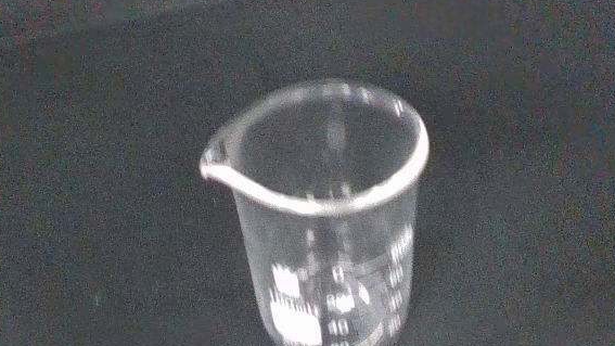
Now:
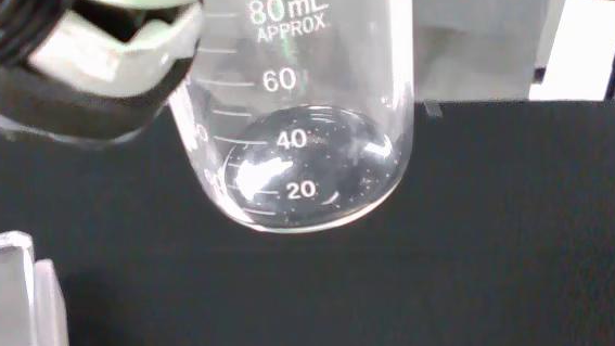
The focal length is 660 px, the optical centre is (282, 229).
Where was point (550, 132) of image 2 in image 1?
out of view
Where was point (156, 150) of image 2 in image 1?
out of view
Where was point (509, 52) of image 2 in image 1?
out of view
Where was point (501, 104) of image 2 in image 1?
out of view
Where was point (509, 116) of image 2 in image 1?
out of view
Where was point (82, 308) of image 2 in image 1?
out of view
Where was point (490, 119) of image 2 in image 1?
out of view
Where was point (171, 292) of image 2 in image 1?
out of view
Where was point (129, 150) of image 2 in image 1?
out of view
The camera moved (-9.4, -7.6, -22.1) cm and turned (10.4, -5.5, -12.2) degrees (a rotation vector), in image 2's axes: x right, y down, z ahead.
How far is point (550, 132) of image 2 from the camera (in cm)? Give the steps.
In image 1: out of view, so can't triangulate
Depth: about 80.0 cm
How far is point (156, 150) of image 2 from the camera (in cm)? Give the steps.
In image 1: out of view, so can't triangulate
Depth: about 77.0 cm
